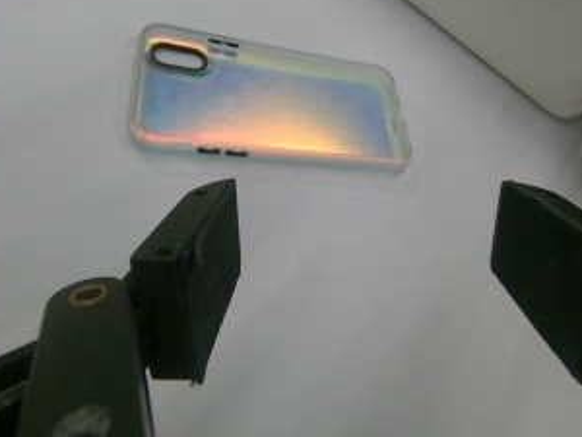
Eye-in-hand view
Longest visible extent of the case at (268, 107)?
152 millimeters.
